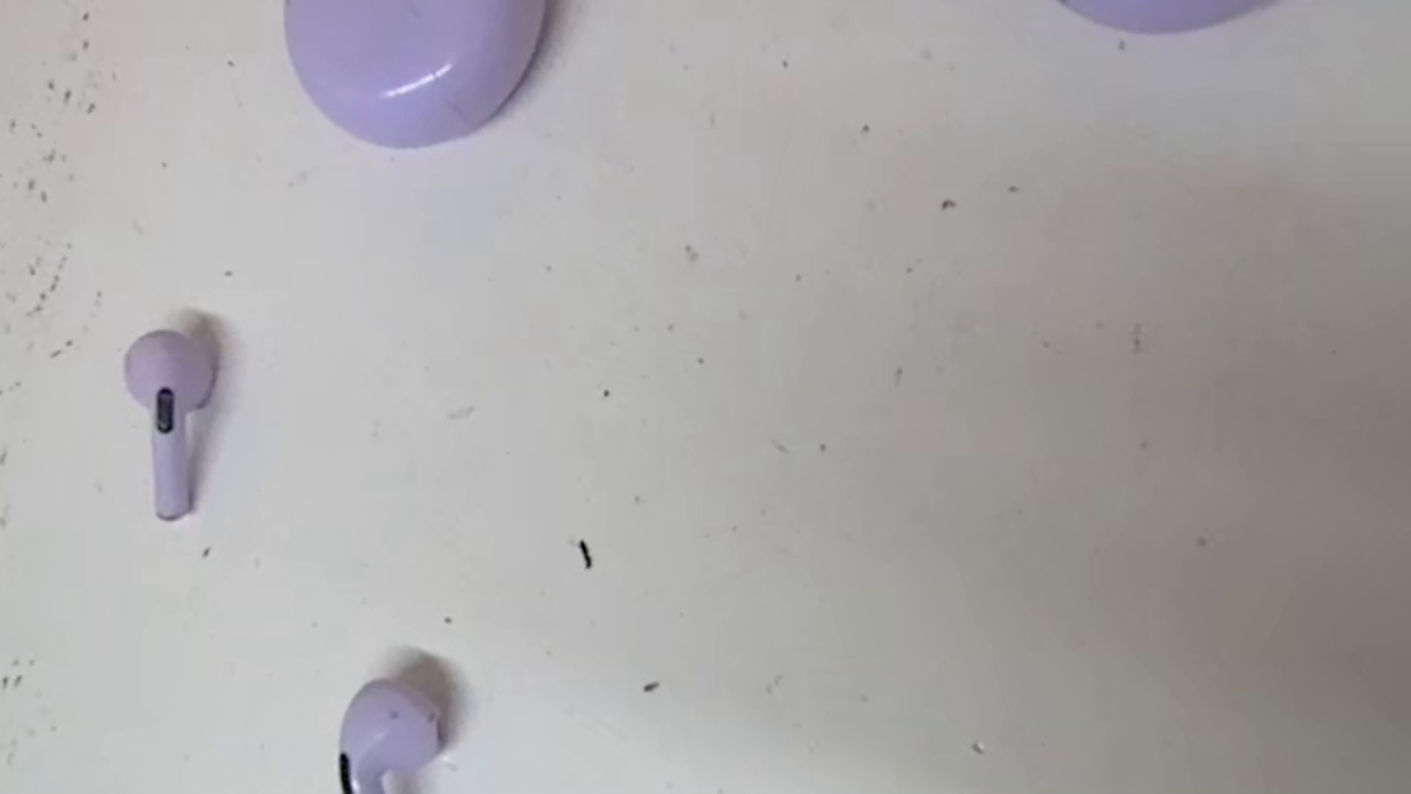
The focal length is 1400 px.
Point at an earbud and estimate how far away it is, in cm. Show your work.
Location: (161, 363)
Endpoints: (169, 330), (169, 519)
Apparent span = 519 - 330 = 189 px
True span ≈ 3.3 cm
Depth = focal length · true span / apparent span = 1400 · 3.3 / 189 = 24.4 cm
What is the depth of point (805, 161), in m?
0.229
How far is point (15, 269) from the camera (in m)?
0.294
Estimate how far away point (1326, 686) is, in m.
0.189
